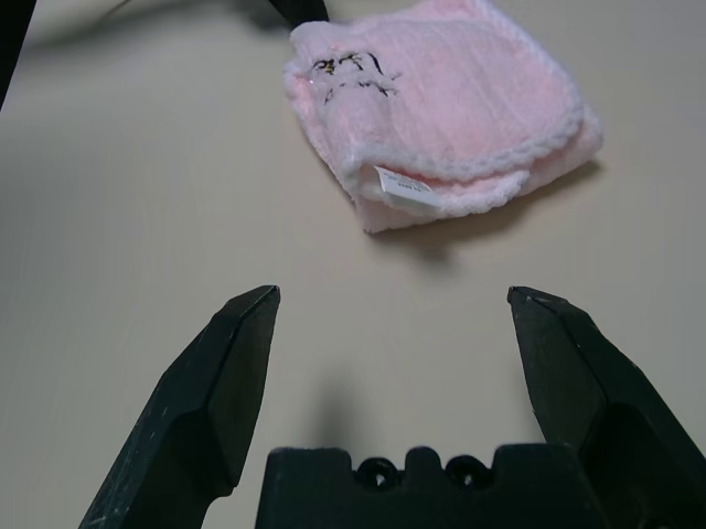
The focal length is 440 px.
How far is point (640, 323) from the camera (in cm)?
16.7
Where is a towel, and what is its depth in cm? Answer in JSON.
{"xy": [439, 115], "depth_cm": 20.0}
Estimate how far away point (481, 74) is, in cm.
21.4
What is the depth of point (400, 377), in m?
0.157
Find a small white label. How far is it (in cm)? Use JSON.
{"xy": [395, 184], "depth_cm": 17.3}
